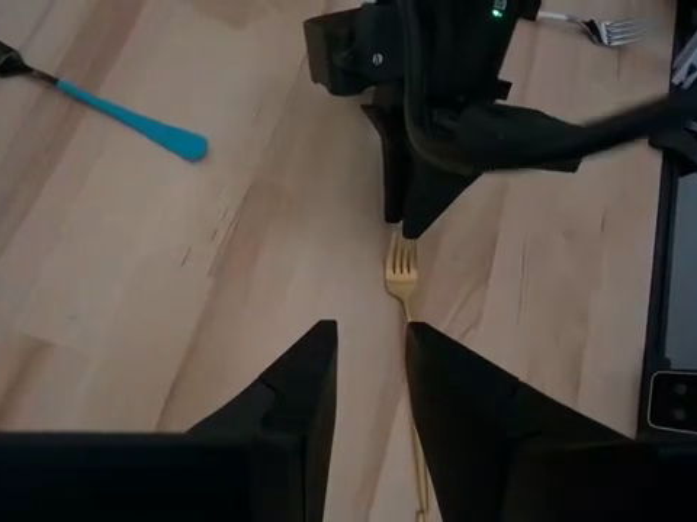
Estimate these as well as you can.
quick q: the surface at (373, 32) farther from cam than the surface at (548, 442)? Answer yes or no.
yes
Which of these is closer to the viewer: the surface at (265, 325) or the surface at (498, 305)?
Of the surface at (498, 305) and the surface at (265, 325), the one nearer the lens is the surface at (265, 325).
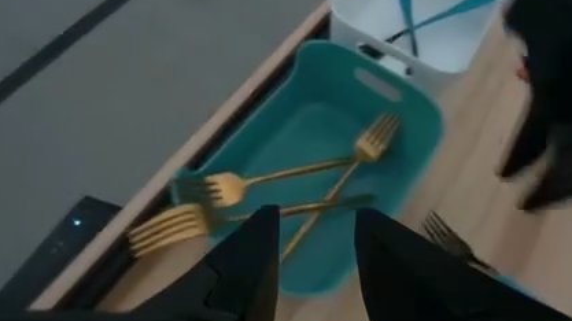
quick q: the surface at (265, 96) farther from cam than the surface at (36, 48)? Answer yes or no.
no
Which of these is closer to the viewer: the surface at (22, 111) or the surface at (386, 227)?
Of the surface at (386, 227) and the surface at (22, 111), the one nearer the lens is the surface at (386, 227).
